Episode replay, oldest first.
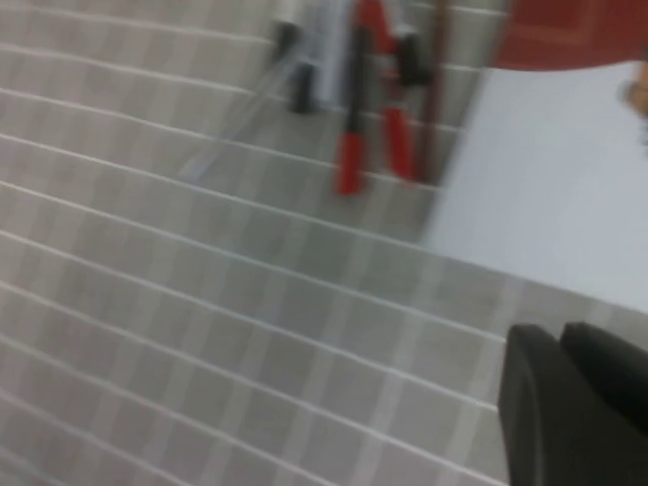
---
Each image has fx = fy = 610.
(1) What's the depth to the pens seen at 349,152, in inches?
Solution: The camera depth at the pens seen at 349,152 is 15.9 in.
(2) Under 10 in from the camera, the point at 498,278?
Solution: No.
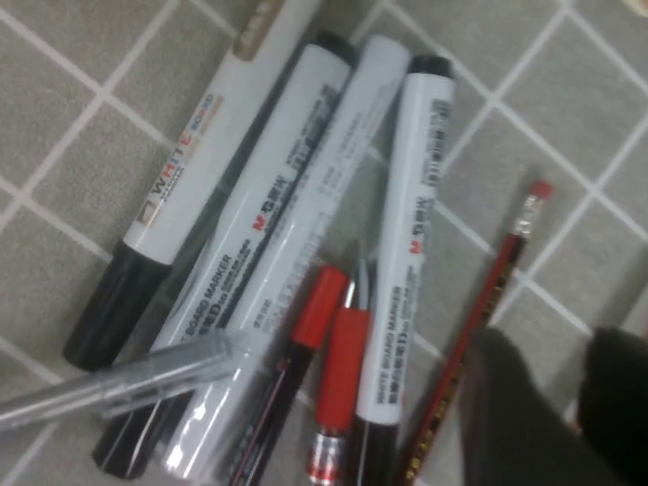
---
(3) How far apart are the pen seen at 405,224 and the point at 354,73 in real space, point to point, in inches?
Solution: The estimated distance from the point at 354,73 to the pen seen at 405,224 is 2.0 in.
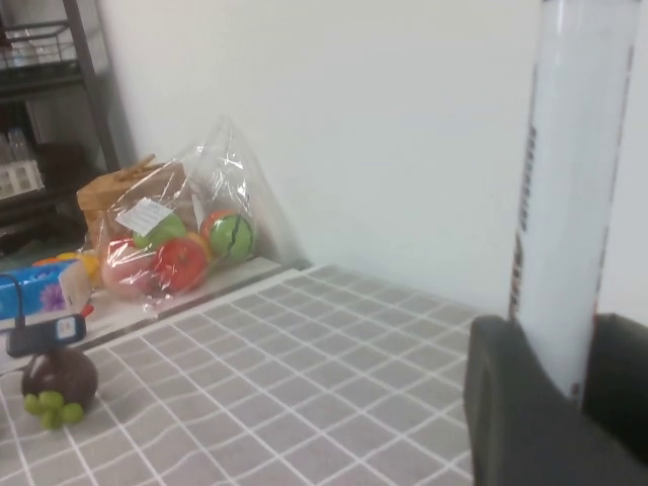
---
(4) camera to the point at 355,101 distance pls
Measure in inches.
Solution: Along the camera's viewing axis, the point at 355,101 is 29.0 in out.
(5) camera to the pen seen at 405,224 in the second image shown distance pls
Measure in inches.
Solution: As far as I can tell, the pen seen at 405,224 in the second image shown is 7.6 in from the camera.
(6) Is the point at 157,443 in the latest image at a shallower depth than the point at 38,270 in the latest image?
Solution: Yes.
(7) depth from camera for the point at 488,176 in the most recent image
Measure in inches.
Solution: As far as I can tell, the point at 488,176 in the most recent image is 24.0 in from the camera.
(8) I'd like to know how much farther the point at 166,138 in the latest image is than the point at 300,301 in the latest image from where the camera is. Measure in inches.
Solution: Measured from the camera, the point at 166,138 in the latest image sits behind the point at 300,301 in the latest image by 17.8 in.
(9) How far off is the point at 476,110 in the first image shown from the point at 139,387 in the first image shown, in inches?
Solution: Measured in 3D, the distance from the point at 139,387 in the first image shown to the point at 476,110 in the first image shown is 11.8 in.
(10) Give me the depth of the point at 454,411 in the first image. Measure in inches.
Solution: The distance from the camera to the point at 454,411 in the first image comes out to 14.3 in.
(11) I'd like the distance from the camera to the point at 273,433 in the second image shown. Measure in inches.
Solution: The camera is separated from the point at 273,433 in the second image shown by 7.8 in.
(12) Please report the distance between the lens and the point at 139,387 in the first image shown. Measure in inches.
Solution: The camera sees the point at 139,387 in the first image shown at a depth of 17.6 in.
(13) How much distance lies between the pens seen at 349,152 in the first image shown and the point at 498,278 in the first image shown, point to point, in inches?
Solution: A string stretched from the pens seen at 349,152 in the first image shown to the point at 498,278 in the first image shown would measure 4.9 in.
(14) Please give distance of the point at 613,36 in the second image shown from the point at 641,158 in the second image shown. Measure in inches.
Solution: A string stretched from the point at 613,36 in the second image shown to the point at 641,158 in the second image shown would measure 1.8 in.
